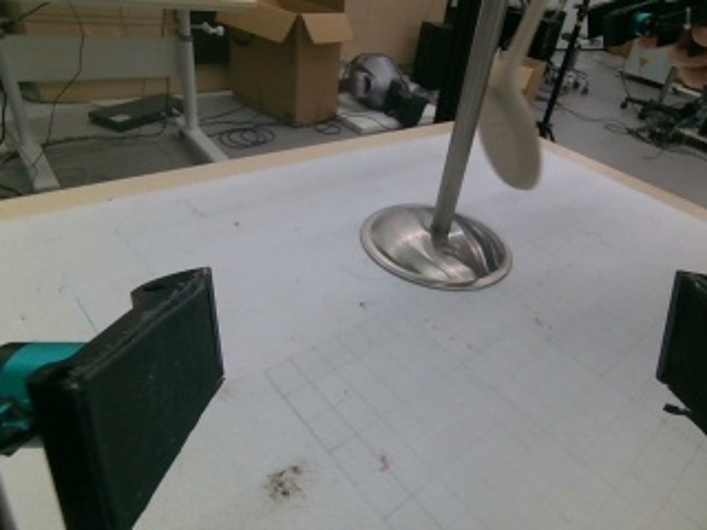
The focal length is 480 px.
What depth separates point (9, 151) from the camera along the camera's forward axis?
1.777m

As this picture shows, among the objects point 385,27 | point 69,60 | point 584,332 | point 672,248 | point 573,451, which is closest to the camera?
point 573,451

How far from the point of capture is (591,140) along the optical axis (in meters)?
2.873

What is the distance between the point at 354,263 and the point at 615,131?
3307mm

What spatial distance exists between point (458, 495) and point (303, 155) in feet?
1.493

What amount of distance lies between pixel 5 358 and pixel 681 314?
0.110 meters

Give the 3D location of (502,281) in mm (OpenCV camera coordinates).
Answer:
(138, 15, 434)

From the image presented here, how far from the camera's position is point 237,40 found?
2412mm

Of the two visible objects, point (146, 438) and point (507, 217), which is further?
point (507, 217)

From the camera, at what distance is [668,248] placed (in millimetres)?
526

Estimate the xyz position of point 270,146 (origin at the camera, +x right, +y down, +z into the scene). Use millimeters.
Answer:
(-364, -527, 2172)

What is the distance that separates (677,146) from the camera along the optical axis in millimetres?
2998

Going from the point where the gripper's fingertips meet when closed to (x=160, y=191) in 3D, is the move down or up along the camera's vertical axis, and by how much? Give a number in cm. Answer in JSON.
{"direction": "up", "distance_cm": 8.2}

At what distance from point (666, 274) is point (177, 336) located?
53.9cm

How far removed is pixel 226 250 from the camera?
42.4cm

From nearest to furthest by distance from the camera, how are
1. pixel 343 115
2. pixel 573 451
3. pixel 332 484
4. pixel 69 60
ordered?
pixel 332 484
pixel 573 451
pixel 69 60
pixel 343 115

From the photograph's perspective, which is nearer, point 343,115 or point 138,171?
point 138,171

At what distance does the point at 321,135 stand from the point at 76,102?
111.5 cm

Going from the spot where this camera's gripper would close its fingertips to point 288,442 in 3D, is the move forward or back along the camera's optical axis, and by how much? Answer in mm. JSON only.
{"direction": "forward", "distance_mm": 165}

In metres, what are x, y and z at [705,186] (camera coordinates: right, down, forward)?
(1.948, -0.435, 2.488)

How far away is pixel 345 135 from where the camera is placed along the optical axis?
236.4cm

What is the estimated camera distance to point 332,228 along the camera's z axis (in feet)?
1.556

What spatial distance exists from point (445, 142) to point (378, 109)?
80.45 inches

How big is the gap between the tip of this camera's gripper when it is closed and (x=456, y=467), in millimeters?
200

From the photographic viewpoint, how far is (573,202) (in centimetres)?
59.8

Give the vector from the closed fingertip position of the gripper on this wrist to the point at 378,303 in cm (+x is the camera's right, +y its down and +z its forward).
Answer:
(0.3, 2.4, 27.6)

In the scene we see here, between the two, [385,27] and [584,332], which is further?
[385,27]
